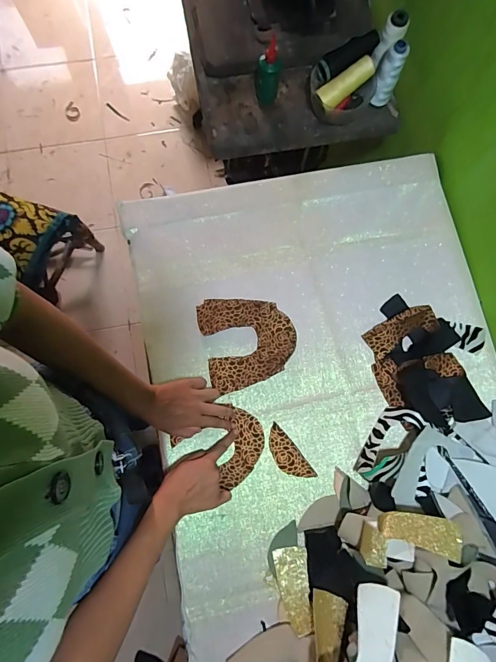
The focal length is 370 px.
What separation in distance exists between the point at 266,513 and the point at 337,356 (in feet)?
0.942

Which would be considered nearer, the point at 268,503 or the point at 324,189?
the point at 268,503

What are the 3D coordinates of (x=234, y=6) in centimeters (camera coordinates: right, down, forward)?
(-2.8, -67.2, 79.0)

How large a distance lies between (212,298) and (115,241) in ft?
3.228

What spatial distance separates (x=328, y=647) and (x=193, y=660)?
206mm

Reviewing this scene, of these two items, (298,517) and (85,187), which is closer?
(298,517)

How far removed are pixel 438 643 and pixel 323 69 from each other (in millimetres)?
911

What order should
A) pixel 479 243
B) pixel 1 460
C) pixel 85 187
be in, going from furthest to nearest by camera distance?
pixel 85 187 → pixel 479 243 → pixel 1 460

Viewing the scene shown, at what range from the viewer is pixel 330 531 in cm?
57.6

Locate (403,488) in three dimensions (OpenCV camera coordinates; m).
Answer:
(0.243, 0.247, 0.577)

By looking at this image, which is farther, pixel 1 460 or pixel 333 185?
pixel 333 185

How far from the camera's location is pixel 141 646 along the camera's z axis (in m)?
1.164

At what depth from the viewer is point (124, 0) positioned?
1.769 meters

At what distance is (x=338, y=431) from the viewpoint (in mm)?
628

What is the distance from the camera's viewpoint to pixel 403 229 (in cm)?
70.8

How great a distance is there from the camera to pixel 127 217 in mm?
692

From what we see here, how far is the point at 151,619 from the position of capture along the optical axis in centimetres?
119.1

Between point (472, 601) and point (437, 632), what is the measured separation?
66 millimetres

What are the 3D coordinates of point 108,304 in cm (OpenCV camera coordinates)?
(-53.6, -10.2, 142.7)

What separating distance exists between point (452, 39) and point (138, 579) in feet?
3.113

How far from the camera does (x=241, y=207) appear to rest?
2.310ft

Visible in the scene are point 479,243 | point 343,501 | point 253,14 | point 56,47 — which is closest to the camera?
point 343,501

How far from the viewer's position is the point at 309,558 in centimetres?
56.9
